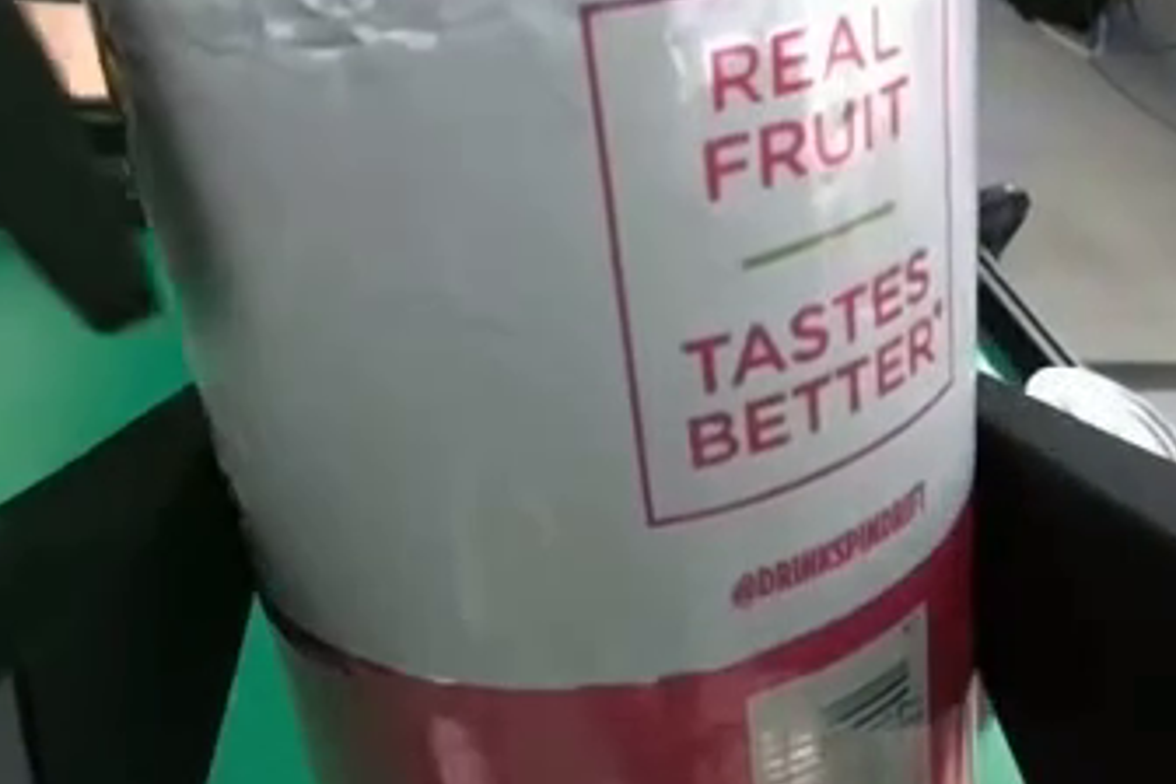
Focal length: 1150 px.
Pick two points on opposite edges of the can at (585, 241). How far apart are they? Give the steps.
Physical size ≈ 5.5 cm
Edges: (163, 243), (975, 240)
Apparent size = √((975 - 163)² + (243 - 240)²) = 812 px
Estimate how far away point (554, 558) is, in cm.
7.2
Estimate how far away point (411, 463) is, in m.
0.071
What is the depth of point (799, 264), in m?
0.068
